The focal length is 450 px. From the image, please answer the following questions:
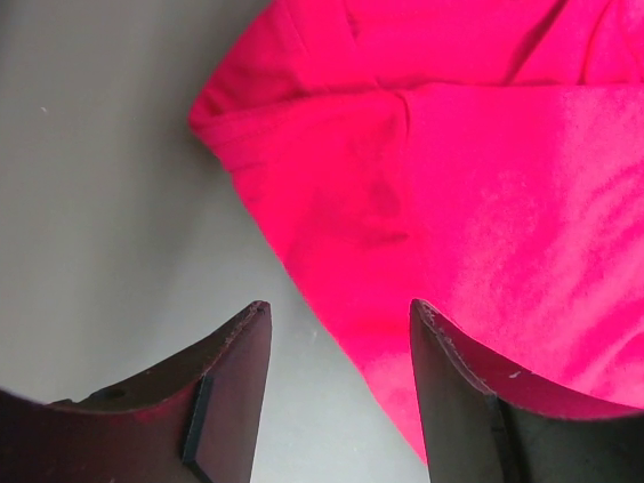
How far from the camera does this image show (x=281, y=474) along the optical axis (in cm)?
20.2

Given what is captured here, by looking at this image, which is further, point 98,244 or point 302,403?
point 302,403

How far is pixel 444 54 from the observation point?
0.539 ft

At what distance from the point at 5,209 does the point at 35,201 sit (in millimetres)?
10

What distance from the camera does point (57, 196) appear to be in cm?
15.8

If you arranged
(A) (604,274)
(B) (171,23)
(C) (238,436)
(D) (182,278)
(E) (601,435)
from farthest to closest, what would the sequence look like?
(A) (604,274) → (D) (182,278) → (B) (171,23) → (C) (238,436) → (E) (601,435)

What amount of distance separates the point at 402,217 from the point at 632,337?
13.0cm

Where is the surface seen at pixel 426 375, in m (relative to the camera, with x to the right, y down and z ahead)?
(0.028, 0.036, 0.118)

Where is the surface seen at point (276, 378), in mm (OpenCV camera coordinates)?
(-19, 59, 190)

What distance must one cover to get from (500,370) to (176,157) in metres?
0.128

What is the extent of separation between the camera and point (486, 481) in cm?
6.8

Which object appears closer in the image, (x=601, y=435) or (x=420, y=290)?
(x=601, y=435)

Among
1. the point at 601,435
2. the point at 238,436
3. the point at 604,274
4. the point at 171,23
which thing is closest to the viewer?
the point at 601,435

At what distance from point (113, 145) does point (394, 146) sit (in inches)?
3.96

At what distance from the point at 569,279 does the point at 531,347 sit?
0.035 meters

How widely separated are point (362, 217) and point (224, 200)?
0.053 meters

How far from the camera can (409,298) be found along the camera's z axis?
184 millimetres

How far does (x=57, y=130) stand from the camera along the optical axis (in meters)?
0.153

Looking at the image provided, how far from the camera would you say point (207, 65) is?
0.156 m

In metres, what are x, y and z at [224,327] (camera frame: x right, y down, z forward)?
(-0.026, 0.023, 0.118)

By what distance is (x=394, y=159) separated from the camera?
0.172 meters

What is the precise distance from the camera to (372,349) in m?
0.188
